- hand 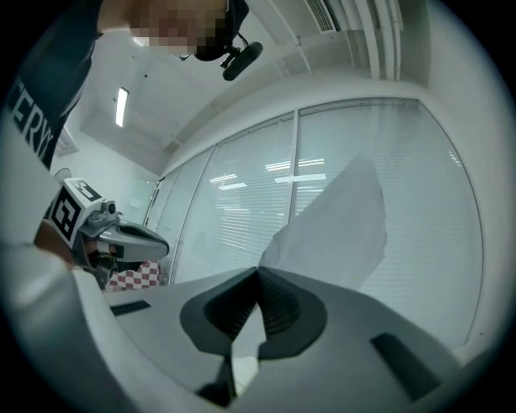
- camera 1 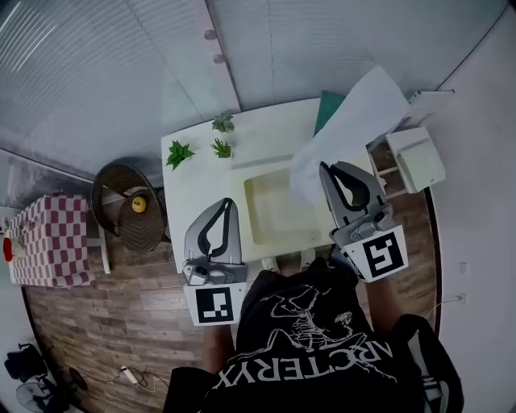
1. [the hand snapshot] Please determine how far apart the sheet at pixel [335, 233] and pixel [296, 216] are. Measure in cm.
Around 20.3 centimetres
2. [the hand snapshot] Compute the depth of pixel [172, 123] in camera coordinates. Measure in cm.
Around 220.7 centimetres
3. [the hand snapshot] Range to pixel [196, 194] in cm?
Around 124.6 centimetres
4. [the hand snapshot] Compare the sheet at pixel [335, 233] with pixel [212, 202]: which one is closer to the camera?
The sheet at pixel [335, 233]
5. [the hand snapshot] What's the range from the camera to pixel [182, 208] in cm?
Around 131.7 centimetres
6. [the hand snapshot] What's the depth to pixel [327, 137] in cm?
Around 66.8 centimetres
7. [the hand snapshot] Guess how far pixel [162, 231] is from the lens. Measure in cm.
Around 146.8 centimetres
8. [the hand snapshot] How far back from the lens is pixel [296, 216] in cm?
Around 60.5 centimetres
